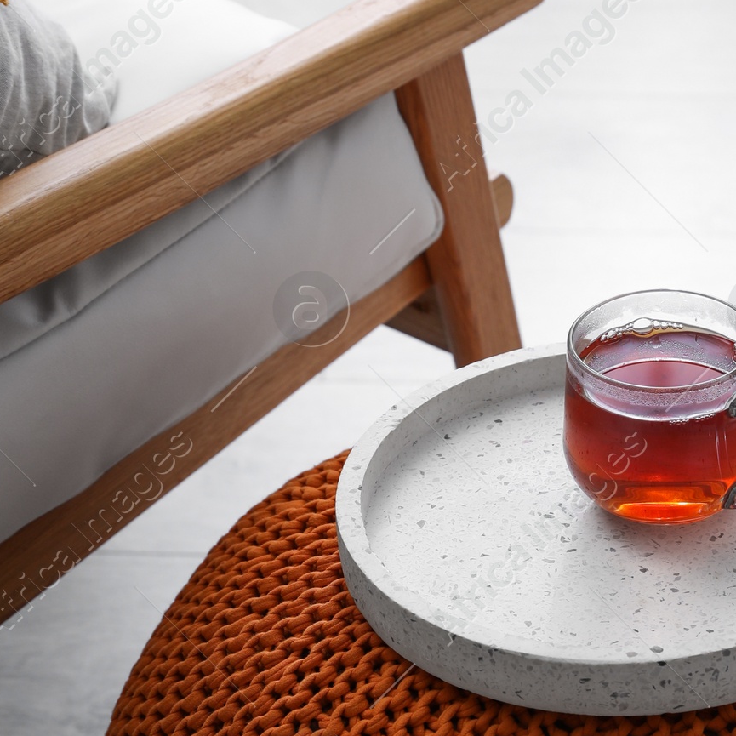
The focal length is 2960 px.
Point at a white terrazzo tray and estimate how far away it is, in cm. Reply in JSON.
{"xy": [593, 573], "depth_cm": 132.2}
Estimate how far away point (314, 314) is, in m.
1.68
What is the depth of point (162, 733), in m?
1.34
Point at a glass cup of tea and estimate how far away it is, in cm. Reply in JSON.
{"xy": [669, 408], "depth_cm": 130.3}
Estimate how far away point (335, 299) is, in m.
1.69
